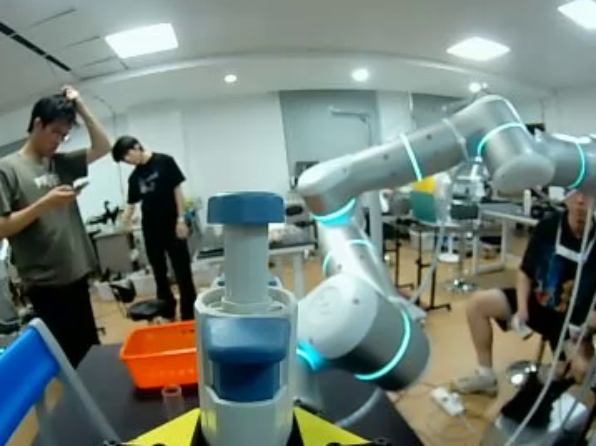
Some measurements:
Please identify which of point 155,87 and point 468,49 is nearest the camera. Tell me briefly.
That would be point 468,49.
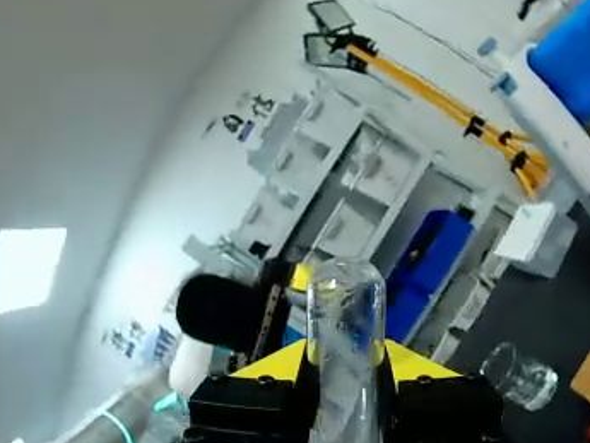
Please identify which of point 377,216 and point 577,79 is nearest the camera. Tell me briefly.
That would be point 577,79.
